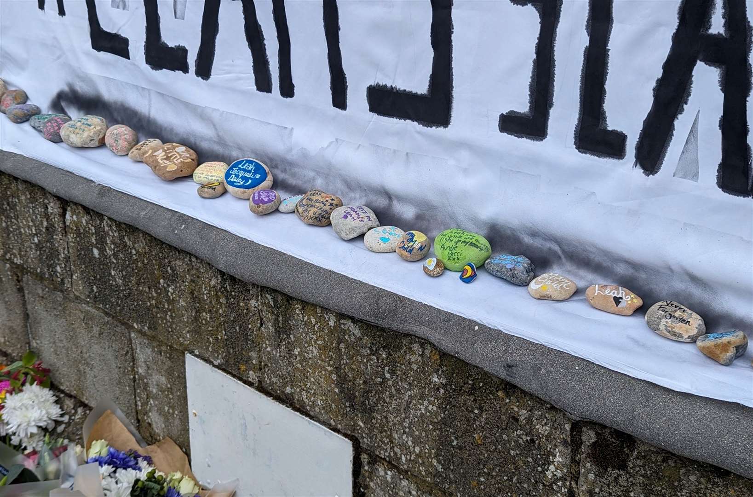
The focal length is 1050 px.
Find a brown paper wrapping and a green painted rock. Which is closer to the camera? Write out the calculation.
Brown paper wrapping: pixel (128, 442), depth ≈ 193.8 cm
Green painted rock: pixel (461, 248), depth ≈ 150.5 cm
Depths: 150.5 < 193.8
Closer to the camera: green painted rock
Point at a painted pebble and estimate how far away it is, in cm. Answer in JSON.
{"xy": [613, 299], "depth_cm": 141.1}
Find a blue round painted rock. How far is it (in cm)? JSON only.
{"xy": [247, 177], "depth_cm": 172.3}
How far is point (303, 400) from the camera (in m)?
1.69
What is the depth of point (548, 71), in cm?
139.4
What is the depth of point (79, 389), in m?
2.11
